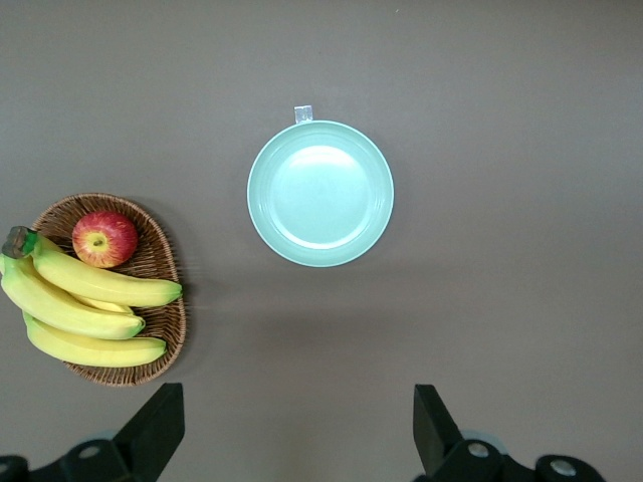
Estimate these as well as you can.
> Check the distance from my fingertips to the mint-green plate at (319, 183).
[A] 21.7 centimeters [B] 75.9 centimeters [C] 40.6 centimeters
C
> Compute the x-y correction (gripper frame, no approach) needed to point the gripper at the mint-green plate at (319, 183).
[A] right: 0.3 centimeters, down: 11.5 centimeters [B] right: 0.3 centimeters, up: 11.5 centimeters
B
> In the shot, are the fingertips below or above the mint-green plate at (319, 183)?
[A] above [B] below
B
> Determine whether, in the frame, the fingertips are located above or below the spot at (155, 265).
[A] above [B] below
B
